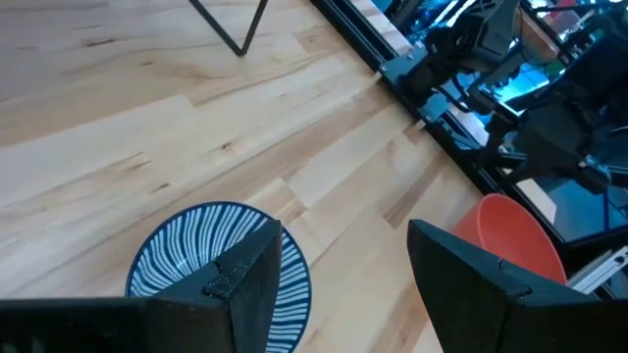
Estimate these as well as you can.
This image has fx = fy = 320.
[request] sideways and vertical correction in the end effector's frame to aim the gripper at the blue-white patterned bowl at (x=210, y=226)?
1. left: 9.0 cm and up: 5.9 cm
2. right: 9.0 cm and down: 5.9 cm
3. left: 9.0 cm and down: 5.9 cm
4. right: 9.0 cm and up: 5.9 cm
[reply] 3.
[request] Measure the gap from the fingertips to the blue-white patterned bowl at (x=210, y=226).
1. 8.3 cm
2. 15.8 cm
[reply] 2.
